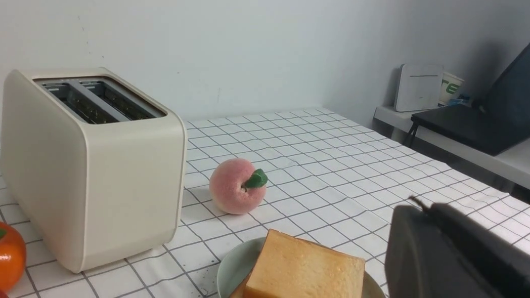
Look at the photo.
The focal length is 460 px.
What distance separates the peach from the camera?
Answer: Around 61.1 cm
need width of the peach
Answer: Around 7.6 cm
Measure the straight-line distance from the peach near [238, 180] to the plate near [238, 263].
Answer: Around 12.6 cm
